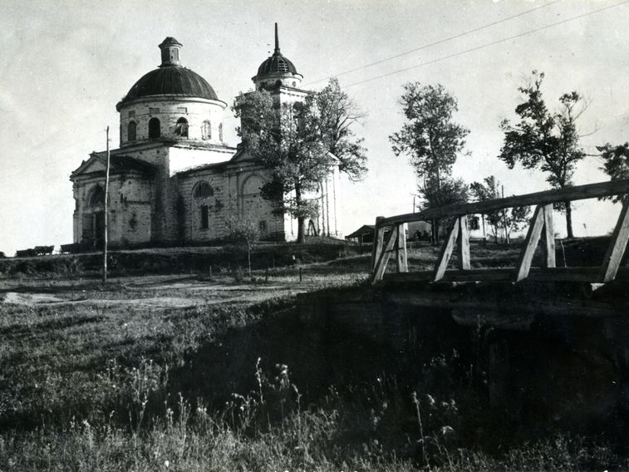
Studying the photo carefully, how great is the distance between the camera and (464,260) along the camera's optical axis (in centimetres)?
787

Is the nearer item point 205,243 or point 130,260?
point 130,260

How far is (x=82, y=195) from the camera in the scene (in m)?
40.0

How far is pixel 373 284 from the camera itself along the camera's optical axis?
9.10m

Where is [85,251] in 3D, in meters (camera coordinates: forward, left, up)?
(37.76, 14.21, -0.95)

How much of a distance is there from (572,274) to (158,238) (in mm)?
35461

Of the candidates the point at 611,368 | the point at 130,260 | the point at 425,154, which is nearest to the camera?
the point at 611,368

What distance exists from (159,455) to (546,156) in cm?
3063

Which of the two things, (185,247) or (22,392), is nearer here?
(22,392)

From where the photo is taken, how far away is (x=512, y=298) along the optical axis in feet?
22.4

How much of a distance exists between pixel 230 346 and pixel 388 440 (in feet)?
14.0

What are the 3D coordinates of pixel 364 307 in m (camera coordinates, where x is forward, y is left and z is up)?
(9.25, -0.76, -1.09)

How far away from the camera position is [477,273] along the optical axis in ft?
24.2

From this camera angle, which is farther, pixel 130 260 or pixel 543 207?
pixel 130 260

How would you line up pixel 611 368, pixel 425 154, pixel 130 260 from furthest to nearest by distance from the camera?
pixel 425 154 > pixel 130 260 > pixel 611 368

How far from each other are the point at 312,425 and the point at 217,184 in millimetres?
31569

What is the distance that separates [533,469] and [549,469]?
14 centimetres

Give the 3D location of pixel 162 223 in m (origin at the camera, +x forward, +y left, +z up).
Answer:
(39.34, 9.85, 0.83)

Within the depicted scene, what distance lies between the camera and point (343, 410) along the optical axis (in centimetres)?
759

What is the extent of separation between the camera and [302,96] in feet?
131

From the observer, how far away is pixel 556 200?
638cm

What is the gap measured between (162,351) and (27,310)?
742 centimetres

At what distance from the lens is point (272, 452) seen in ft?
22.2
